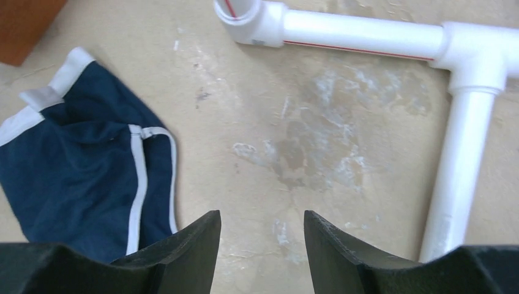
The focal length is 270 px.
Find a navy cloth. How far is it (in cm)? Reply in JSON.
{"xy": [71, 158], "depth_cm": 23.3}
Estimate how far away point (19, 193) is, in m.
0.241
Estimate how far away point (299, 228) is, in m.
0.233
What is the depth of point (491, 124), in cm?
22.0
